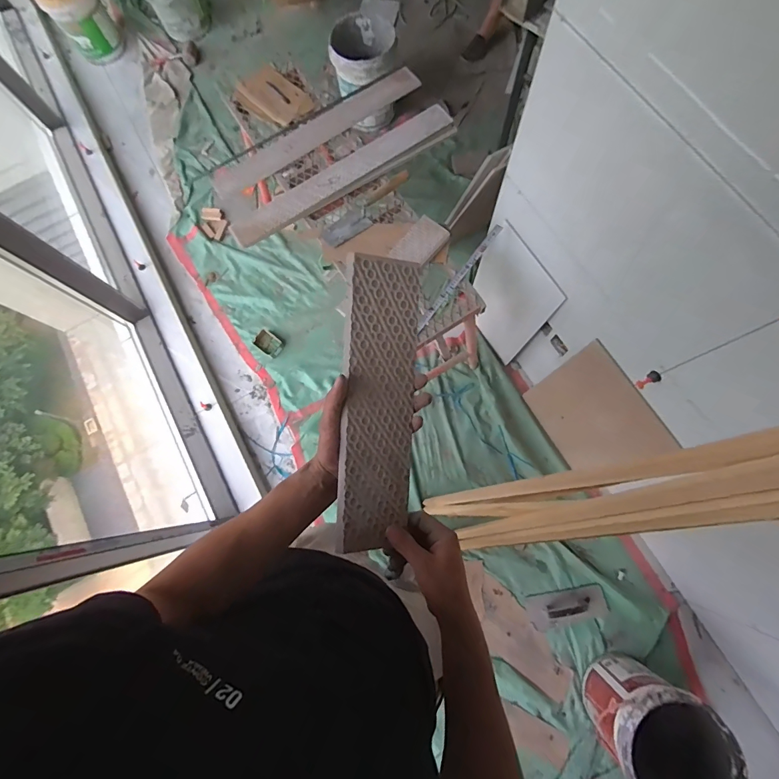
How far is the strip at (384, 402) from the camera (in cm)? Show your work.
Opposite edges: (384, 256), (369, 551)
Actual size ≈ 40.2 cm
Size in pixels = √((384 - 369)² + (551 - 256)²) = 295 px
Focal length ≈ 390 px
Distance = focal length × actual size / size in pixels = 390 × 40.2 / 295 = 53.1 cm
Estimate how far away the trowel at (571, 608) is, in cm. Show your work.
Opposite edges: (529, 617), (605, 598)
Actual size ≈ 29.6 cm
Size in pixels = √((605 - 529)² + (617 - 598)²) = 78 px
Distance = focal length × actual size / size in pixels = 390 × 29.6 / 78 = 148.0 cm
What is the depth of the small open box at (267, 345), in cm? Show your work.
Opposite edges: (256, 335), (282, 351)
Actual size ≈ 13.9 cm
Size in pixels = √((282 - 256)² + (351 - 335)²) = 31 px
Distance = focal length × actual size / size in pixels = 390 × 13.9 / 31 = 174.9 cm
